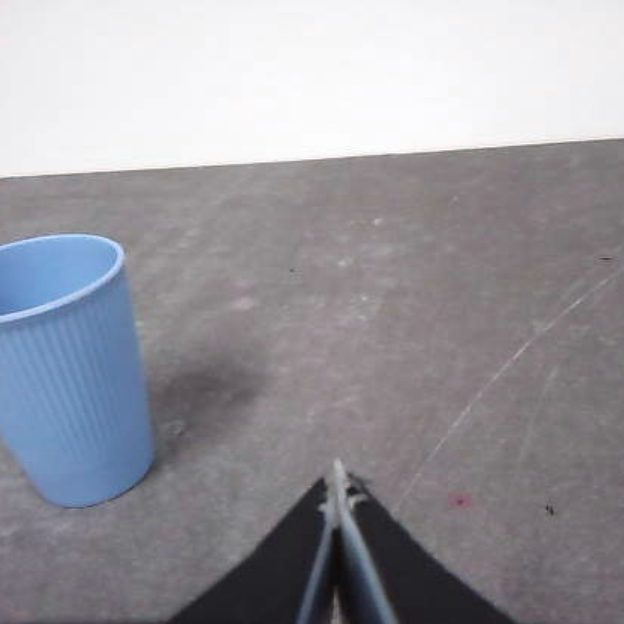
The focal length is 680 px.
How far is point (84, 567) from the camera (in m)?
0.286
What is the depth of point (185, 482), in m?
0.324
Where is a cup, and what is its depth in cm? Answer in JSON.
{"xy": [31, 318], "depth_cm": 25.4}
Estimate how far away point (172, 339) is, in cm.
44.1
